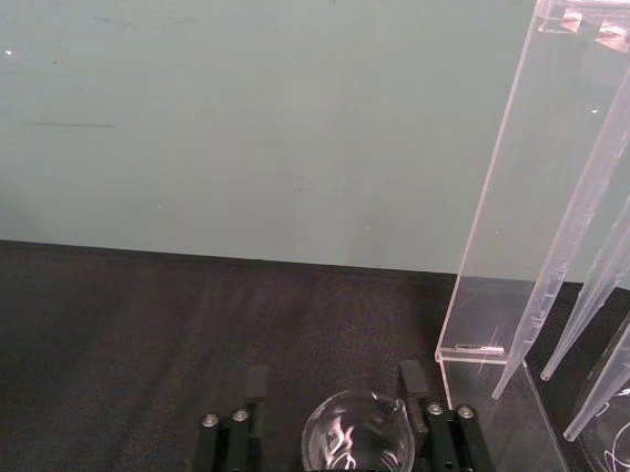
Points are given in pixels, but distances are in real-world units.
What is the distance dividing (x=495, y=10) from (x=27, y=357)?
0.480 metres

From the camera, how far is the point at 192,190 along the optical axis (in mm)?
587

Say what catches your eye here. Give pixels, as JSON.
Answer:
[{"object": "tall acrylic stand", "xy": [508, 185]}, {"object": "small beaker", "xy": [357, 437]}]

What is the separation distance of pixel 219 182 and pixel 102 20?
22.1 centimetres

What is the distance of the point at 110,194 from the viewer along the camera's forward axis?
60.4 cm

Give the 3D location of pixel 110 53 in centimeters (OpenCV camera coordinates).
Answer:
(-23.0, -20.6, 48.5)

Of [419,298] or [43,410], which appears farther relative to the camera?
[419,298]

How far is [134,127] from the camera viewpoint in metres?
0.538

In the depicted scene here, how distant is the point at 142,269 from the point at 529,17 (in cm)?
42.8

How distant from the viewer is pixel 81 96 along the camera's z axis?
0.520 m

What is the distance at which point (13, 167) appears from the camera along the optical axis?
59.0 cm

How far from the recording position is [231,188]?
1.900ft

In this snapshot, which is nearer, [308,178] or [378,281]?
[378,281]

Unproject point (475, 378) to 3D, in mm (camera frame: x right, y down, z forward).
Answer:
(84, 75, 228)

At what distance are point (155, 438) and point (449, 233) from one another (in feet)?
1.535

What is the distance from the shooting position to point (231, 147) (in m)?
0.541

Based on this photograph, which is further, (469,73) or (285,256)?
(285,256)

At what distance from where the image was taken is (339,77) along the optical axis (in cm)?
47.3
